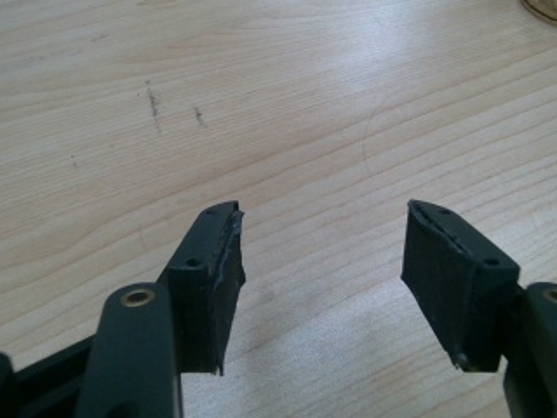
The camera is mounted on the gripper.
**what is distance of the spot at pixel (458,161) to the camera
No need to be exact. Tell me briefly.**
7 inches.

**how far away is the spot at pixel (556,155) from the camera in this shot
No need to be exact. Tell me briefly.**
Its depth is about 6 inches.

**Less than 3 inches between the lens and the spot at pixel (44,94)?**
nope

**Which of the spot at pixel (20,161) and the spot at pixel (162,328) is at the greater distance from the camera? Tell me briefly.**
The spot at pixel (20,161) is more distant.

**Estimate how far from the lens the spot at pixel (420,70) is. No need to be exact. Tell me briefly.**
That's 8 inches.

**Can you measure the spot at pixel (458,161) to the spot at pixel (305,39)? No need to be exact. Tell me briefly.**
Around 4 inches, point to point.

